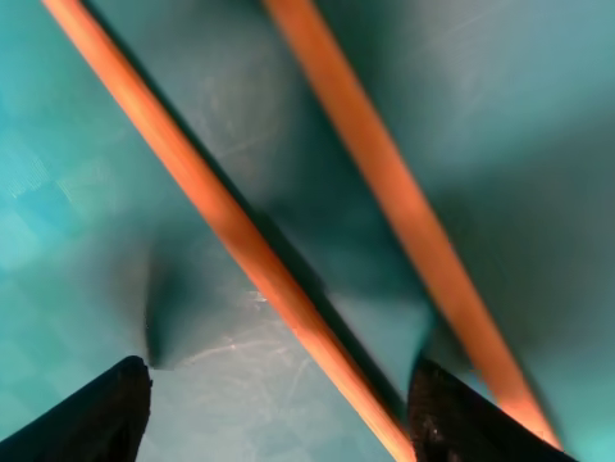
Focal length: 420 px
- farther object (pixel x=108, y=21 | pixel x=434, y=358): Pixel x=434, y=358
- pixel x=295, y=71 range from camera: 0.075 meters
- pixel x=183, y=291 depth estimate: 0.093 meters
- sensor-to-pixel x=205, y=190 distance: 0.083 meters
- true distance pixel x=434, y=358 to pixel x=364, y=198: 0.042 meters
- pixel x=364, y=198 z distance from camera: 0.083 meters
